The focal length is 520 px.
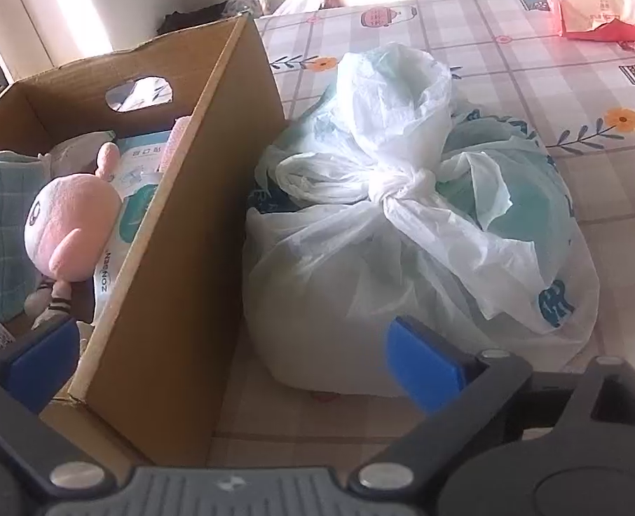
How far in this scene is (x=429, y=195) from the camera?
246mm

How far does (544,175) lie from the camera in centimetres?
26.8

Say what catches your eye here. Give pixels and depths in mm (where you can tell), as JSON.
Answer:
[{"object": "knotted white plastic bag", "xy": [421, 221], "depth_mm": 237}, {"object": "red wipes pack", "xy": [592, 1], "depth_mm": 476}, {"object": "cardboard box", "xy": [195, 221], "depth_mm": 265}, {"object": "pink plush toy", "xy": [66, 221], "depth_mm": 304}, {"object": "checked bedsheet", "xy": [575, 109]}]

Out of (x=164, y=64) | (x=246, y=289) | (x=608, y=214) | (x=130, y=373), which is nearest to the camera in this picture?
(x=130, y=373)

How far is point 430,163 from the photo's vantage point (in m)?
0.254

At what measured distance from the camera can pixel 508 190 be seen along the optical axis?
0.809 ft

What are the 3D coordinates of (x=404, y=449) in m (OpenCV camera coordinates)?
(0.012, 0.026, 0.067)

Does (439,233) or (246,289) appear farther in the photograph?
(246,289)

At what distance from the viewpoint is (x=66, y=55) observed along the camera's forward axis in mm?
1688

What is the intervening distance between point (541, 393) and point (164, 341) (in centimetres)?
17.7

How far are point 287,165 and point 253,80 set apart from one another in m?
0.129

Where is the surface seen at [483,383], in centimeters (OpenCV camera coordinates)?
(2.9, 2.2, 8.6)

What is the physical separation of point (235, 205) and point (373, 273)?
0.112 meters

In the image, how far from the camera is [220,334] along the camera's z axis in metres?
0.287

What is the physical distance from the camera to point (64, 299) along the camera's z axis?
1.054 feet

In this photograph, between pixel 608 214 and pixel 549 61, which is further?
pixel 549 61

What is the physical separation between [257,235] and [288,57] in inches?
18.09

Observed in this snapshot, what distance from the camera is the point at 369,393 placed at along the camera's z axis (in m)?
0.253
